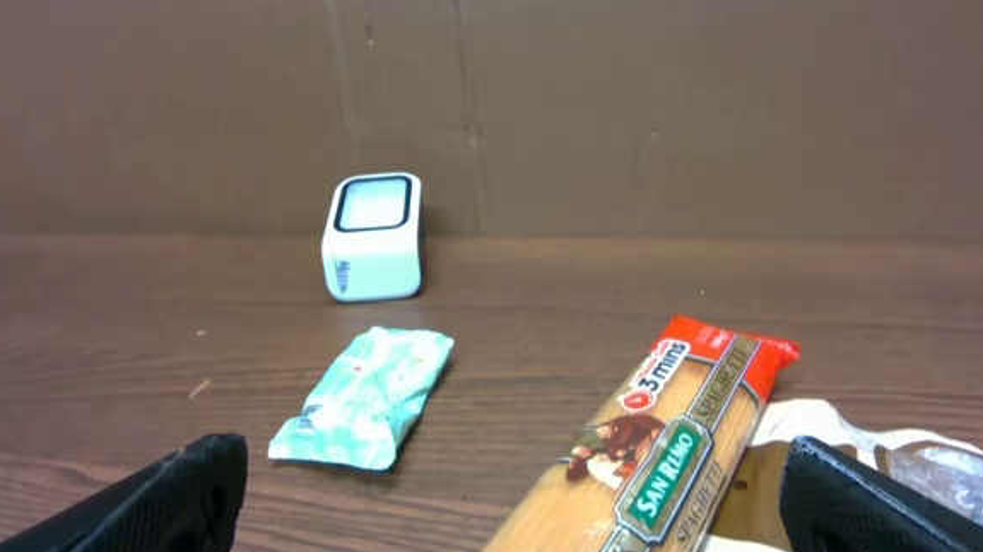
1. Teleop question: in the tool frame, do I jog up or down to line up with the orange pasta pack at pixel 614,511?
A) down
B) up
A
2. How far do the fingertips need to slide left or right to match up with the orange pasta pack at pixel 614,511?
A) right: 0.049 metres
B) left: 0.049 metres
A
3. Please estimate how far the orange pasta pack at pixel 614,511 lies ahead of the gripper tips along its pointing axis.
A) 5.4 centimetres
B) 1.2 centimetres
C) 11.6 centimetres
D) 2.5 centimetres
C
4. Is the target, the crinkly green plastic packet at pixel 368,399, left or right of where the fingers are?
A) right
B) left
B
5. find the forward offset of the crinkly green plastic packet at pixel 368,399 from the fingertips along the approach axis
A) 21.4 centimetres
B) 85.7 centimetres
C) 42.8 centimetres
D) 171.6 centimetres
A
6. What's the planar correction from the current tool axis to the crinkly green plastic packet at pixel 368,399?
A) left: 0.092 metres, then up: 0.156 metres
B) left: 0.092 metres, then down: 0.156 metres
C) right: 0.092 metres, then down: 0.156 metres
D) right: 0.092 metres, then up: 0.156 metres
B
